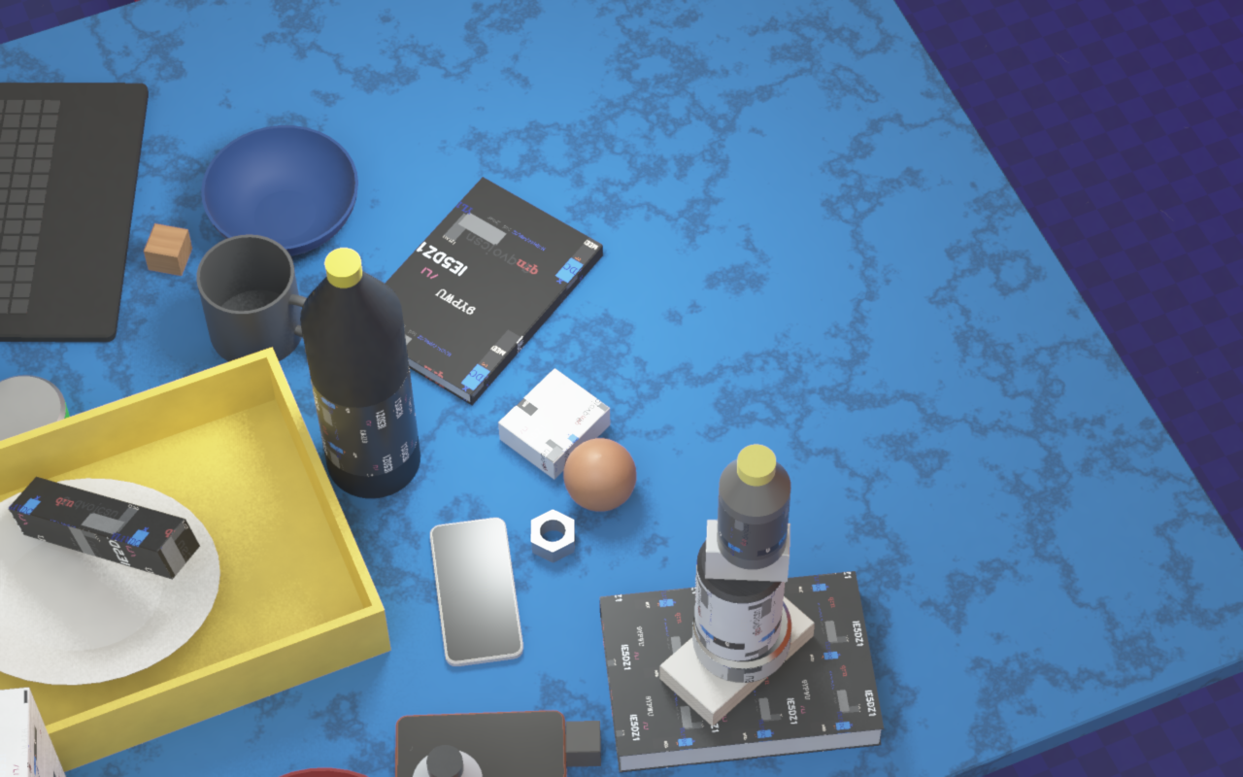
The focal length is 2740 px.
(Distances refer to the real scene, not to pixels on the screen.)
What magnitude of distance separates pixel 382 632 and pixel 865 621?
1.417 ft

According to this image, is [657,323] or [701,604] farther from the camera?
[657,323]

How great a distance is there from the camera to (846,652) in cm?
240.3

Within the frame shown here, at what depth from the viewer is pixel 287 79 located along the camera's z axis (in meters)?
2.81

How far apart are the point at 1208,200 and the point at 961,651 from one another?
1417mm

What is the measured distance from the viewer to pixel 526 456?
254.7cm

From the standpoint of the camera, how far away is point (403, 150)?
275.5 centimetres

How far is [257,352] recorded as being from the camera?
8.498ft

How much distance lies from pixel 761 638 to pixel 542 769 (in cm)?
23.1

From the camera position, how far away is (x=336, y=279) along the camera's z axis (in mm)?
2291

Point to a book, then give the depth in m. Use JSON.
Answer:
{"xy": [486, 287], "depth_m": 2.639}

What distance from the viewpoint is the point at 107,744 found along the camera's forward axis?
237.3 centimetres

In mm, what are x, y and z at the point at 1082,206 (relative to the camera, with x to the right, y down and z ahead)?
(618, -244, 3675)

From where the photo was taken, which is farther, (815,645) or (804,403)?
(804,403)

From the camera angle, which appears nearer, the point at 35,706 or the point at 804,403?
the point at 35,706

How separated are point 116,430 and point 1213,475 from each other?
4.985 ft

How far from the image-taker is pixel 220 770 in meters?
2.38

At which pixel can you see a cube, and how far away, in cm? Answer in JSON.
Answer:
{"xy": [168, 250], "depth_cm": 264.6}

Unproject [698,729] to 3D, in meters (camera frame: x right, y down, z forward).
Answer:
(0.067, 0.294, 2.363)
